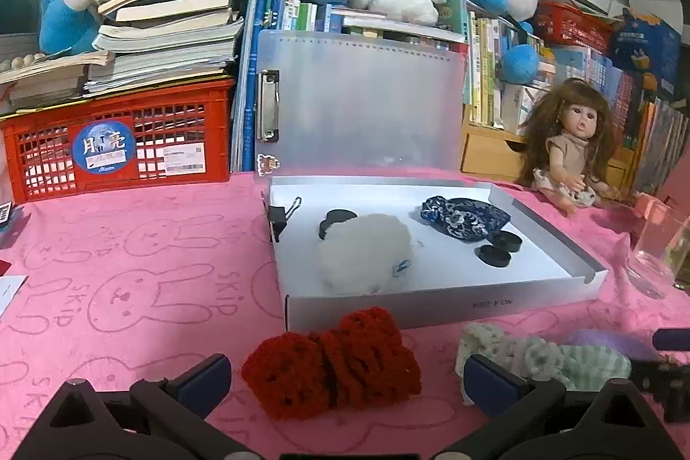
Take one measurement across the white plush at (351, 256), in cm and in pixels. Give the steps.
Physical size: about 7.3 cm
Opposite edges: (318, 261), (412, 248)
Size in pixels = sqrt((412 - 318)^2 + (261 - 248)^2) = 95 px
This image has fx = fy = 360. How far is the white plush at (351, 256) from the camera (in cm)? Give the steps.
Depth = focal length * physical size / size in pixels = 360 * 7.3 / 95 = 27.7 cm
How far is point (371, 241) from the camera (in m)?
0.277
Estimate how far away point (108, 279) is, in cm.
25.7
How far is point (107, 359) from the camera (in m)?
0.190
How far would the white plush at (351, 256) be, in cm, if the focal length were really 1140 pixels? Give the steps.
Depth = focal length * physical size / size in pixels = 1140 * 7.3 / 95 = 87.6 cm
